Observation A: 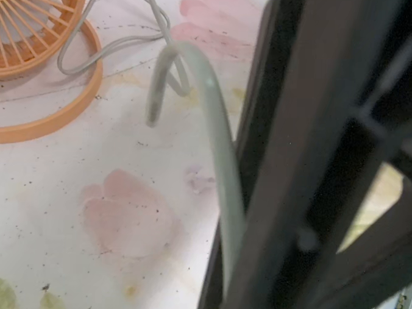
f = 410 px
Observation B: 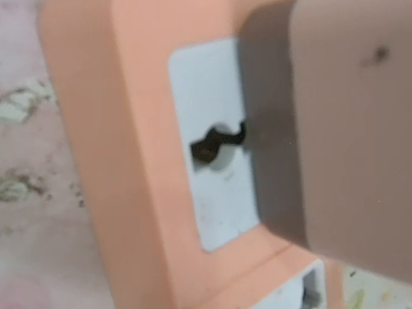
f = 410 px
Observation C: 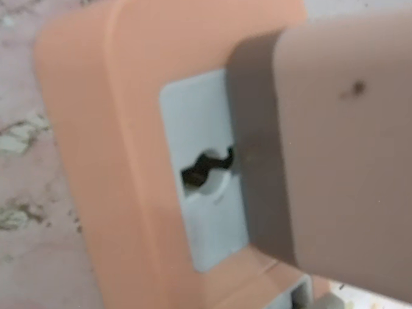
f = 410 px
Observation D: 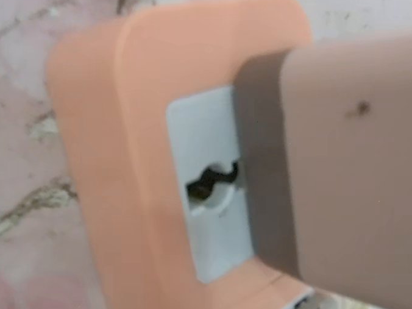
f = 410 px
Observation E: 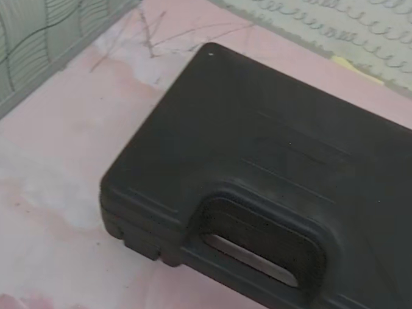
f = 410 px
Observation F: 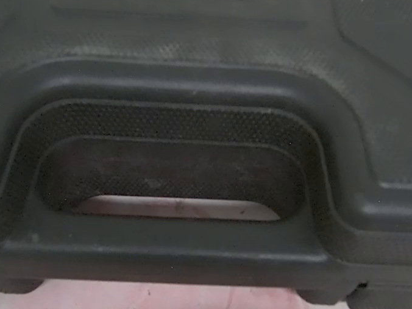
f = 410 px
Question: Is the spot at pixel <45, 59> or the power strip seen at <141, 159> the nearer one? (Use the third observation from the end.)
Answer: The closer one is the power strip seen at <141, 159>.

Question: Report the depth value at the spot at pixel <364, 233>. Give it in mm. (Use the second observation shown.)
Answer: Around 61 millimeters.

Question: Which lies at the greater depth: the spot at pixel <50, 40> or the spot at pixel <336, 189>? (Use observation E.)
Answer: The spot at pixel <50, 40> is the farther one.

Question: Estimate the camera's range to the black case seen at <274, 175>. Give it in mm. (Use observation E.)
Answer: 298 millimeters.

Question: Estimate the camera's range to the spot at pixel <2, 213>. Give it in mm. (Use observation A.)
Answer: I'd say 260 millimeters.

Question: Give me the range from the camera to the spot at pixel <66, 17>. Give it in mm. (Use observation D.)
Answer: The camera is 91 millimeters from the spot at pixel <66, 17>.

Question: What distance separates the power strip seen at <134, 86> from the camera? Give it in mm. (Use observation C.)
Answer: That's 66 millimeters.

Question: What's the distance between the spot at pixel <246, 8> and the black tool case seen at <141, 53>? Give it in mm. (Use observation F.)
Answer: I'd say 42 millimeters.

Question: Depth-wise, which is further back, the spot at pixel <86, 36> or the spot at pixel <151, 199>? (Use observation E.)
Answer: The spot at pixel <86, 36> is the farther one.

